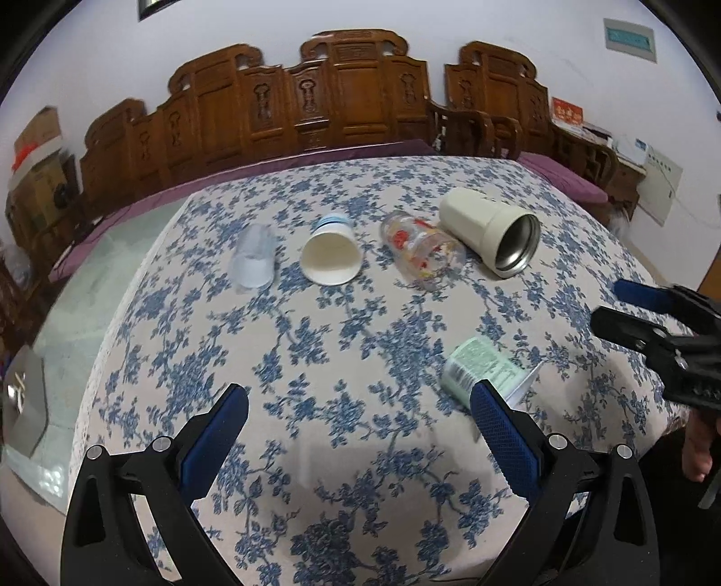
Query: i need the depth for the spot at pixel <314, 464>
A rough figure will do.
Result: ~190 mm
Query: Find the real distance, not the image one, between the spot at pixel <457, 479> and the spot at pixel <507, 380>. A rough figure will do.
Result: ~86 mm
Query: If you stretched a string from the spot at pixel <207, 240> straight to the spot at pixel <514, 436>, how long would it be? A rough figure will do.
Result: ~512 mm
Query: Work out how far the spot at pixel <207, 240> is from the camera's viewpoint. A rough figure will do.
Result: ~433 mm
